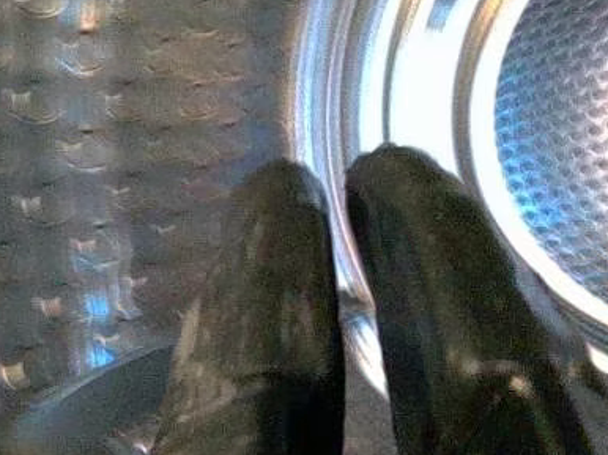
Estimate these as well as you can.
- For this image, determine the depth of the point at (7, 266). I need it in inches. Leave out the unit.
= 13.2
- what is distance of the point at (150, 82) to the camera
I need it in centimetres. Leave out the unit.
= 41.8
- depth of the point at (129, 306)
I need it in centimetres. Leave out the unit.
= 40.0
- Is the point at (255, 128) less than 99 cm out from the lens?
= Yes
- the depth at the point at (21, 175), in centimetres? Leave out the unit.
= 34.6
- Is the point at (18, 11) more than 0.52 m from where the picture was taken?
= No
